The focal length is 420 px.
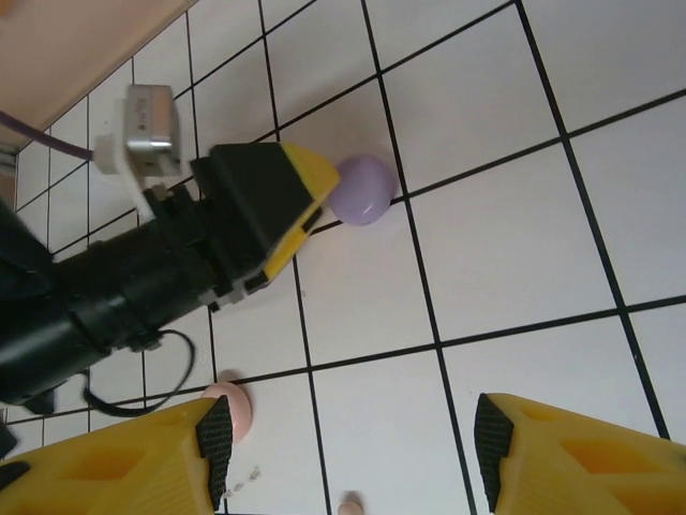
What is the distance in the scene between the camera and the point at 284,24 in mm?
375

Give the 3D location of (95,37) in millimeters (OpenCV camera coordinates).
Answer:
(-307, -279, 520)

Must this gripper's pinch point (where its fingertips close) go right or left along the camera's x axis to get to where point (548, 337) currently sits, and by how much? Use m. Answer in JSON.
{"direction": "right", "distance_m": 0.110}

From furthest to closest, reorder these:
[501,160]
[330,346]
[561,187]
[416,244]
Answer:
1. [330,346]
2. [416,244]
3. [501,160]
4. [561,187]

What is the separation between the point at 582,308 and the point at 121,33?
582mm

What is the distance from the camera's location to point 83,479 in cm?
6.0

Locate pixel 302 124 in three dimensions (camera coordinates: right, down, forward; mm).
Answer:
(-33, -112, 346)

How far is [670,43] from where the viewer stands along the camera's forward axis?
0.717 ft

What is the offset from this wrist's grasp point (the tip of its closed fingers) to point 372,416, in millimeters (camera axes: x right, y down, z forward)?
(17, 67, 184)

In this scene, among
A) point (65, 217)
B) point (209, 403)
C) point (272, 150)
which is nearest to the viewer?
point (209, 403)

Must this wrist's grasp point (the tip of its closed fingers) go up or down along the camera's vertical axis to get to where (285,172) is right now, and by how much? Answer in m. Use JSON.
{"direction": "up", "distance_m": 0.079}

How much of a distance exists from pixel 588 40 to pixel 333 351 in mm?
248

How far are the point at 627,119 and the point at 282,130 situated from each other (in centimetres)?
24.5

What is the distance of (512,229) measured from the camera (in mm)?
247

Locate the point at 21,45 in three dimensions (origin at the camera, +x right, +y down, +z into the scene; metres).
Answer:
(-0.396, -0.267, 0.518)

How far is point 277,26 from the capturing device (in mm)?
379

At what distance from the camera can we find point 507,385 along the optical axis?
237 millimetres

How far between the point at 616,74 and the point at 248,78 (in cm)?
29.4

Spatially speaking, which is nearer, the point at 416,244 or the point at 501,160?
the point at 501,160

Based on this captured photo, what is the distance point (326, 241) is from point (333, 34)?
17.1 cm

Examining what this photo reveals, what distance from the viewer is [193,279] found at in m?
0.191

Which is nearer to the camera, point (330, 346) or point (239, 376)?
point (330, 346)

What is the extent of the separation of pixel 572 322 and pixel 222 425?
201 millimetres

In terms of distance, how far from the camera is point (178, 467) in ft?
0.223

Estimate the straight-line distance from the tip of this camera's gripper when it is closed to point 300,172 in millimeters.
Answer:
148

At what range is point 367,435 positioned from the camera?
27.8cm

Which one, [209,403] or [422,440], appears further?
[422,440]
